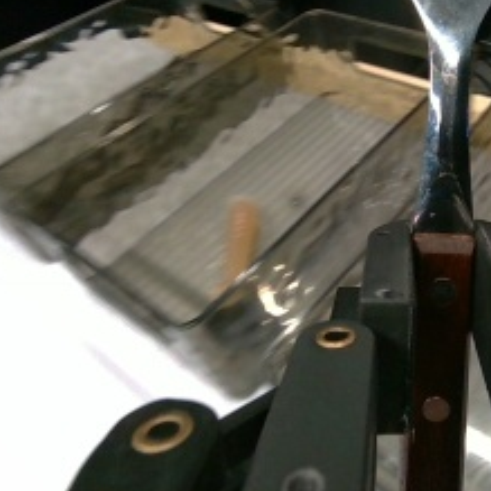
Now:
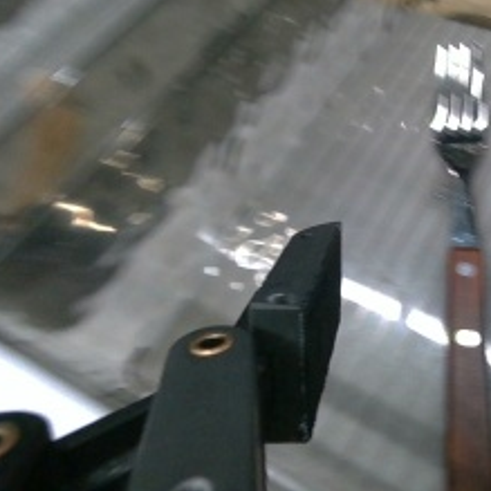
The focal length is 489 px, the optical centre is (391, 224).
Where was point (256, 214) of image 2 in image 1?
hidden
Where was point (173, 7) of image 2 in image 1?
[326, 147]
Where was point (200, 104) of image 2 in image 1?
[350, 225]
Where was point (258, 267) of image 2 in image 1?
hidden
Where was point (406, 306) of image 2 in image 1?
out of view
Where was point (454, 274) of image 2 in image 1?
out of view
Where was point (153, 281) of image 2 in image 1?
hidden
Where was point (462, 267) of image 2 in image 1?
out of view
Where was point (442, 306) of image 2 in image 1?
out of view
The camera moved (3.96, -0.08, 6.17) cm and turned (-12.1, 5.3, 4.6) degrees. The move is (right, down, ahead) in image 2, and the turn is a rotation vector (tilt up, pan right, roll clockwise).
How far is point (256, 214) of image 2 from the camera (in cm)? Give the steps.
Match in image 1: hidden, so can't triangulate
Depth ≈ 21.8 cm
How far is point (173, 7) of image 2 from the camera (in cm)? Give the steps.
Match in image 1: (326, 147)
Lens distortion: small
With the camera's turn undone = (326, 147) rotated by (12.1, -5.3, -4.6) degrees = (263, 41)
Disparity in x = 263 − 173 = 90 px
Pixels from centre = 263 − 391 = -128 px
Depth = (focal length × move right − pixels from centre × move ahead) / disparity = (489 × 3.96 − (-128) × 6.17) / 90 = (1936.44 − (-789.76)) / 90 = 2726.2 / 90 = 30.3 cm
